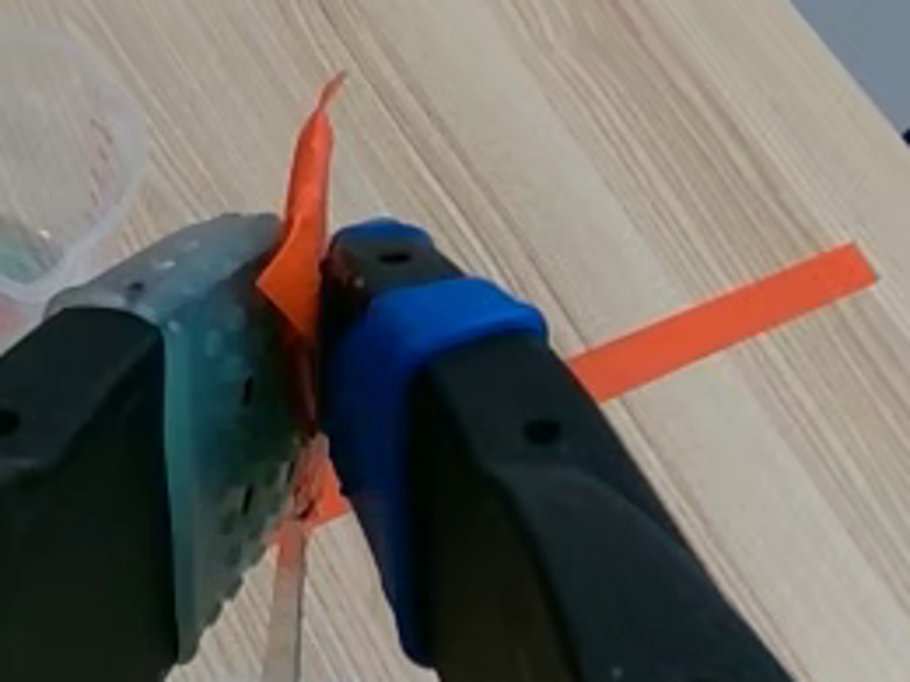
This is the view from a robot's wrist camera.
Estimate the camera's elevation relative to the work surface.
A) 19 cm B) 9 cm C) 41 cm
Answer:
C)
